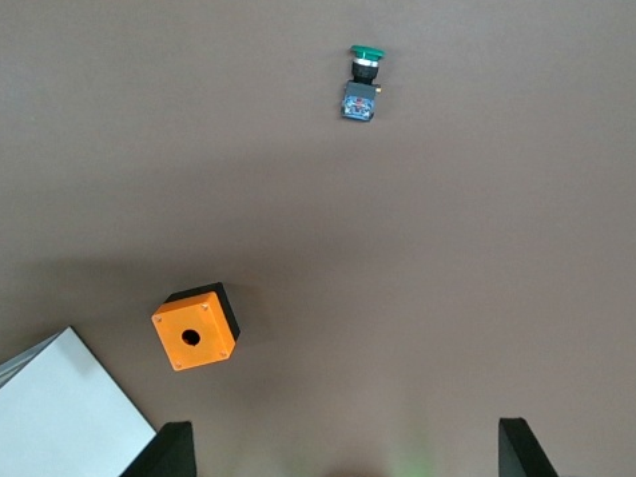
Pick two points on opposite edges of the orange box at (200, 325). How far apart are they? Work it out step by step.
True span: about 8.9 cm
Edges: (161, 339), (233, 315)
Span in the image = sqrt((233 - 161)^2 + (339 - 315)^2) = 76 px
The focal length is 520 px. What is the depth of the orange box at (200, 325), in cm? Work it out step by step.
Distance = focal length * true span / span in the image = 520 * 8.9 / 76 = 60.9 cm
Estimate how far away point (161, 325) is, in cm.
61.4
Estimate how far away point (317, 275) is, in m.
0.668
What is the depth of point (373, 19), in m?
0.575
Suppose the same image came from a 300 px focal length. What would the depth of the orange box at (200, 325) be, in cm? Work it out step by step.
Distance = focal length * true span / span in the image = 300 * 8.9 / 76 = 35.1 cm
